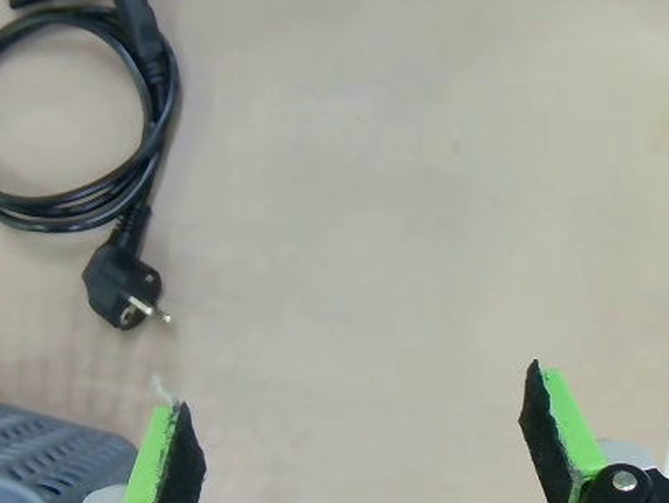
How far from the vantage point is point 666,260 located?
31.9 centimetres

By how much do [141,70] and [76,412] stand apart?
7.89 inches

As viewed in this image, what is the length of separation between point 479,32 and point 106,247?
0.244 meters

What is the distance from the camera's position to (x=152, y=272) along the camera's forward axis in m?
0.311

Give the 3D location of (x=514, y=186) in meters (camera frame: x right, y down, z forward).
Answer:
(0.100, -0.037, 0.324)

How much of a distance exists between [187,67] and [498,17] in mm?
186

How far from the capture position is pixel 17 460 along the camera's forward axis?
23.1cm

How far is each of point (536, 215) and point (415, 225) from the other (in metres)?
0.069

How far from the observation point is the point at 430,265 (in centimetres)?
32.3

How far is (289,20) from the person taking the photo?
333mm

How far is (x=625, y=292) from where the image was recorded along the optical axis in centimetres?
31.9

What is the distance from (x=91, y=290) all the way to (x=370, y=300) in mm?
151

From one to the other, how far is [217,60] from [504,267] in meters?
0.202

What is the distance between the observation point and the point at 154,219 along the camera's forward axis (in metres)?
0.329

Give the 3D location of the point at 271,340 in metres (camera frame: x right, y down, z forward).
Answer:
(-0.034, 0.048, 0.323)

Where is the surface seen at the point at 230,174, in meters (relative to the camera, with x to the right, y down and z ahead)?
(-0.058, -0.043, 0.329)

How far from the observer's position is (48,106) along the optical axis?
335 mm

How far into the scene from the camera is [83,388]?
0.325m
